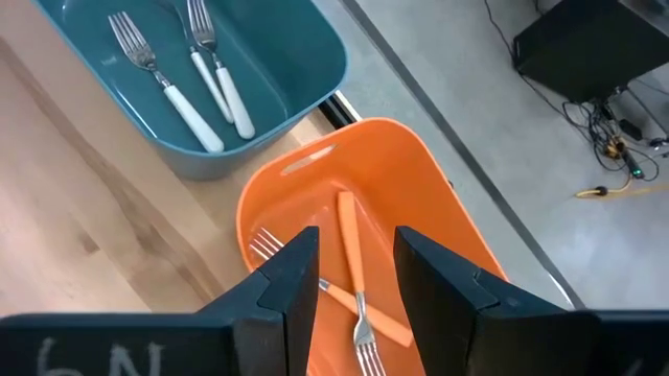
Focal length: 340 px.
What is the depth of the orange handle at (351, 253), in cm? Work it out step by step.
True span ≈ 11.1 cm
Edges: (344, 191), (356, 292)
Span in pixels = √((356 - 344)² + (292 - 191)²) = 102 px
Distance = focal length × true span / span in pixels = 340 × 11.1 / 102 = 37.0 cm
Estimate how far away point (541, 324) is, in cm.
4.7
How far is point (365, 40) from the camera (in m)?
1.70
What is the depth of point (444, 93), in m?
1.80
